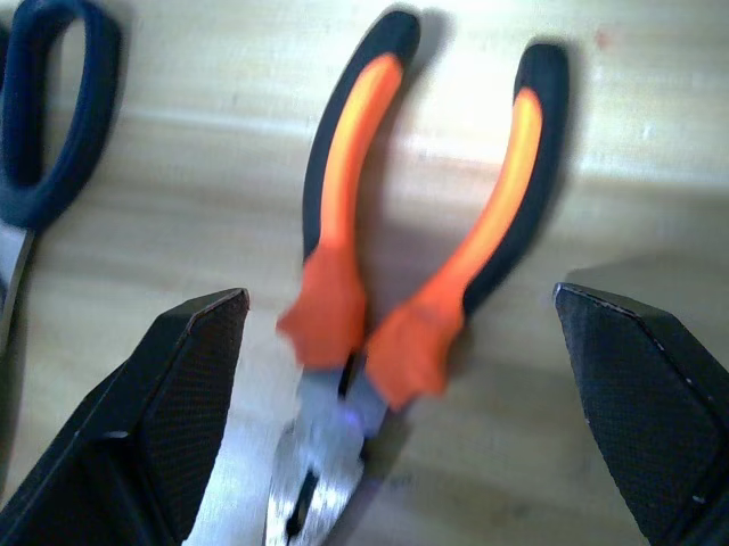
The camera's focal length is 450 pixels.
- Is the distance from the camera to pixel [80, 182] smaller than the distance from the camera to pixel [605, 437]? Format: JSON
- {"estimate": false}
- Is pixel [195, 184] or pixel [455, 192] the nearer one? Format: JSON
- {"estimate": "pixel [455, 192]"}
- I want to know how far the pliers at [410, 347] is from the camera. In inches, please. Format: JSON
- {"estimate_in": 3.9}
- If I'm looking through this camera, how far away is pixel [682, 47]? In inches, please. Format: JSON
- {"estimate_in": 4.2}
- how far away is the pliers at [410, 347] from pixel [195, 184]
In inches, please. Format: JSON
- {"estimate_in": 3.3}
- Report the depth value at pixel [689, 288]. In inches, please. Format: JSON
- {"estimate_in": 3.9}
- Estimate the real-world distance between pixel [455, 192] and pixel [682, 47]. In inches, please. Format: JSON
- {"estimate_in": 2.5}
